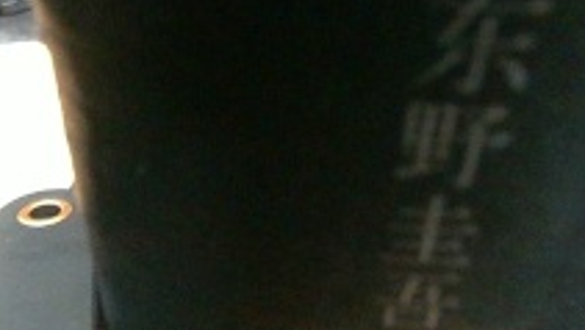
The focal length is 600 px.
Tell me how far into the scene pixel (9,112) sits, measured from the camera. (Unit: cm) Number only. 29.6
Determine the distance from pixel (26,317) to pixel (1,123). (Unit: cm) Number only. 25.6
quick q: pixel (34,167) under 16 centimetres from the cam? no
